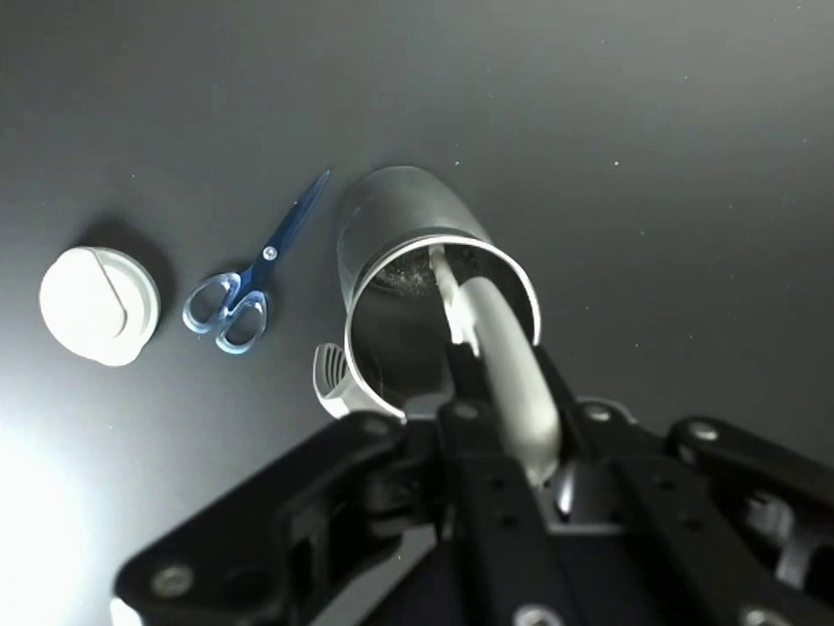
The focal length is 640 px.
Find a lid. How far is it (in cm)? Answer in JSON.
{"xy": [98, 294], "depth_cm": 47.8}
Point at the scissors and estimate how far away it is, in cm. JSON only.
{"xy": [215, 314], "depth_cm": 50.3}
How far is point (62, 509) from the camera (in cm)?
55.7
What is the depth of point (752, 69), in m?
0.468
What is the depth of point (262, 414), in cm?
53.7
